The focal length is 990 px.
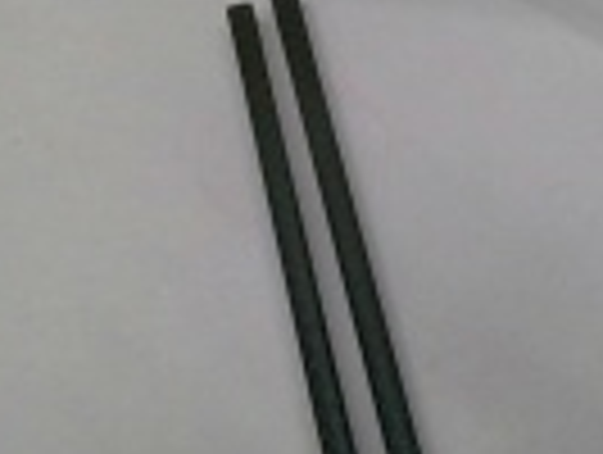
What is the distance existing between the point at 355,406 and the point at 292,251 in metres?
0.033

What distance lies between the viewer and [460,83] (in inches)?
8.09

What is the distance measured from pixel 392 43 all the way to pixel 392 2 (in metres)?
0.014

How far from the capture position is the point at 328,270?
180 mm

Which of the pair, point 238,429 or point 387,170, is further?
point 387,170

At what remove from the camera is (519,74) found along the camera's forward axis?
0.205 meters

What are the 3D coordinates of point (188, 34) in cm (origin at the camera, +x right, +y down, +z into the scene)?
(-2.6, -4.4, 22.8)

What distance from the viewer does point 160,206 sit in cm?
19.5

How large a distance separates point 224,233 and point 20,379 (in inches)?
1.77

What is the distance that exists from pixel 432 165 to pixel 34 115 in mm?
88

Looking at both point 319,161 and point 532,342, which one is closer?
point 532,342

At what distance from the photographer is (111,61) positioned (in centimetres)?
22.5

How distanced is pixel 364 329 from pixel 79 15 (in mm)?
117

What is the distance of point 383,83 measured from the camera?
0.209 meters

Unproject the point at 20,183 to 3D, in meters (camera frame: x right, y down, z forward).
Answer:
(-0.057, -0.009, 0.203)

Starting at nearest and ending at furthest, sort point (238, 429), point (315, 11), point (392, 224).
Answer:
point (238, 429) → point (392, 224) → point (315, 11)

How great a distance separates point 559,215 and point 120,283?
82 mm

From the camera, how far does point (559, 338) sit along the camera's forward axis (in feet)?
0.537

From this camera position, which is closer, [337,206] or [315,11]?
[337,206]

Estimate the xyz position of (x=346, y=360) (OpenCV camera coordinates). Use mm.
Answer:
(8, 23, 167)

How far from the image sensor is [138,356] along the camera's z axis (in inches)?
6.80

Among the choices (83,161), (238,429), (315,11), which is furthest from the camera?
(315,11)

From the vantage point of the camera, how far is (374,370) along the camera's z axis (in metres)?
0.163
